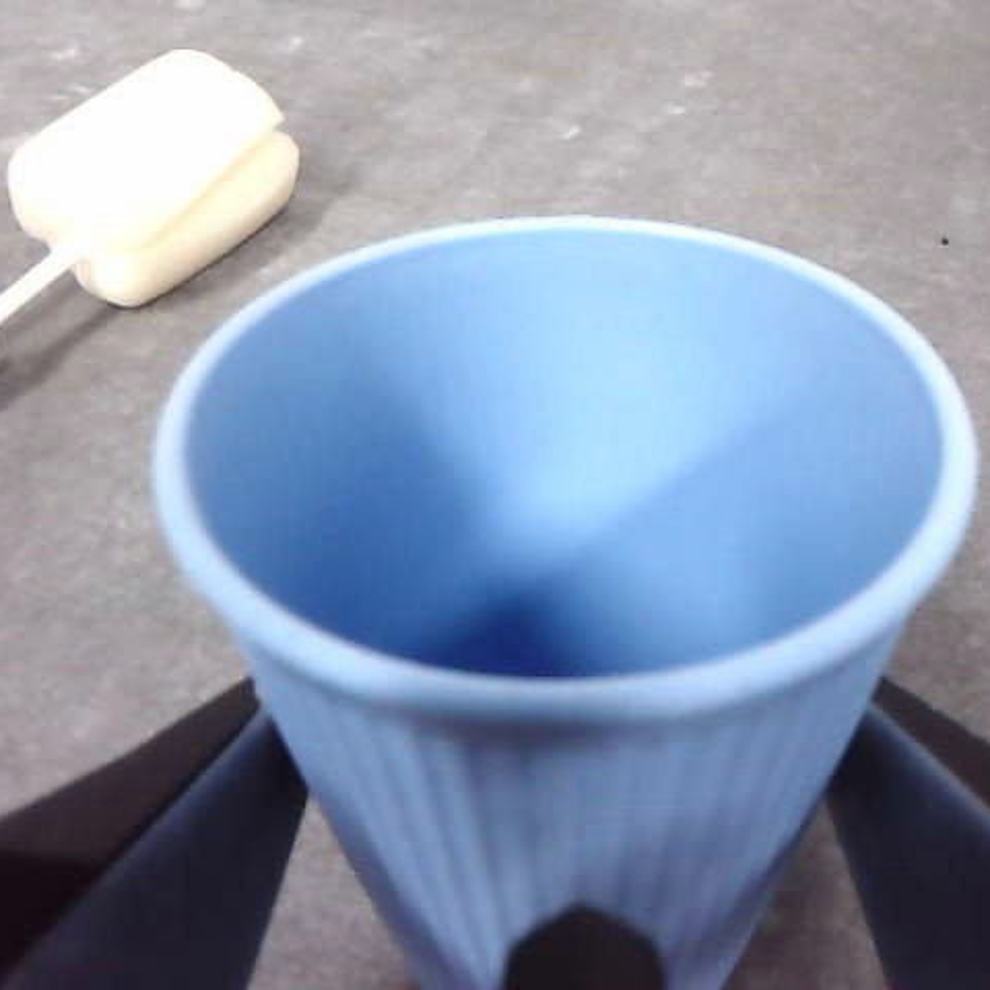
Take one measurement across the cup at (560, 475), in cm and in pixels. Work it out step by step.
Actual size ≈ 7.7 cm
Endpoints: (355, 859), (693, 229)
Size in the image = √((693 - 355)² + (859 - 229)²) = 715 px
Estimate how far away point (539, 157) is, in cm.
34.1
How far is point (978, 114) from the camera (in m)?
0.349
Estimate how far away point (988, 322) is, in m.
0.269
